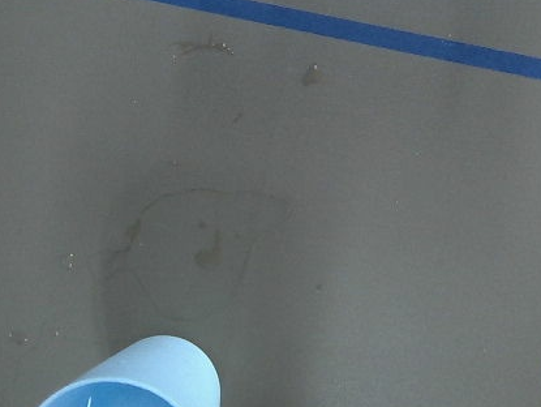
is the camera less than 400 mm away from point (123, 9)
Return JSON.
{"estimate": true}
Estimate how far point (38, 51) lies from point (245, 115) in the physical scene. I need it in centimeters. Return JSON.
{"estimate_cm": 11}
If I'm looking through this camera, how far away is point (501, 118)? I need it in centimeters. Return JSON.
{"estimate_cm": 29}
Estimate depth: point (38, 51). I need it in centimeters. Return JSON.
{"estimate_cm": 30}
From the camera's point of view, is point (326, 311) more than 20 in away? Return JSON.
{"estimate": false}
